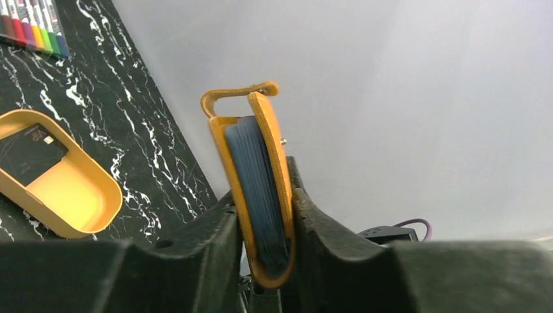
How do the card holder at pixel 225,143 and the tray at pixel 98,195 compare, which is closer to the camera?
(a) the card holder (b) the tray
(a)
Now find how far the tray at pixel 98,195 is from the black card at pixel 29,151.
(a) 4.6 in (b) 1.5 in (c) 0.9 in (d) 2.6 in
(a)
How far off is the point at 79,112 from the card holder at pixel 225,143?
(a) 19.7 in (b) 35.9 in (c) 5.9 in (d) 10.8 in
(a)
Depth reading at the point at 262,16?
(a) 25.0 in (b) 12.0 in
(a)
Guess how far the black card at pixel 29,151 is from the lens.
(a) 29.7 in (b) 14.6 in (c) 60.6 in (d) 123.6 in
(b)
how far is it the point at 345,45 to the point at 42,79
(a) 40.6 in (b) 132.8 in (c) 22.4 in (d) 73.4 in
(c)
